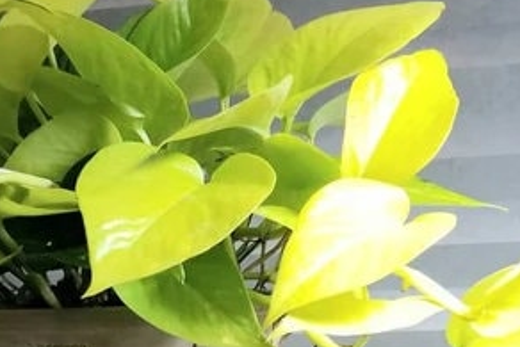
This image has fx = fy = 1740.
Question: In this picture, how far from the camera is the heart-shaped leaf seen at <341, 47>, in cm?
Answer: Approx. 87.7 cm

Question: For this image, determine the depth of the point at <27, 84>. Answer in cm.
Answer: Approx. 88.1 cm

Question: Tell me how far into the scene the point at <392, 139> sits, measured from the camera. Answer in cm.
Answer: Approx. 81.3 cm

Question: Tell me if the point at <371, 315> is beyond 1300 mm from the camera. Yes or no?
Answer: No

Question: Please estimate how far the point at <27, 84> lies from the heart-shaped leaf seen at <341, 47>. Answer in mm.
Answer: Approx. 159 mm

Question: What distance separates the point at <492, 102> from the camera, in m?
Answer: Approx. 1.150 m

